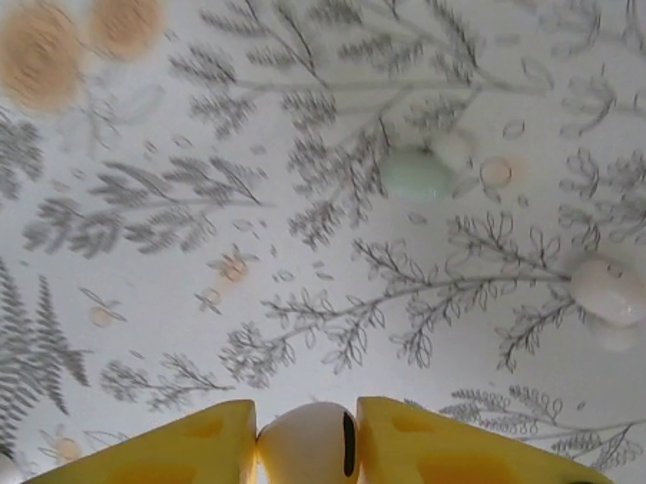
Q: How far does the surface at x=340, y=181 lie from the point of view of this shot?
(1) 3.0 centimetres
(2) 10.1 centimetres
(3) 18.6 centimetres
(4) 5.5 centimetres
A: 3
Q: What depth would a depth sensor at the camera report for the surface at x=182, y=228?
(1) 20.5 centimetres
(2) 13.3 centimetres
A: 1
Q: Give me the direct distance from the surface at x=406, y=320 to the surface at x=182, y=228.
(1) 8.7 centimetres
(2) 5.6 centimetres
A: 1
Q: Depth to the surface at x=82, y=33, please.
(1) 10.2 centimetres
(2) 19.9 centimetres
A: 2
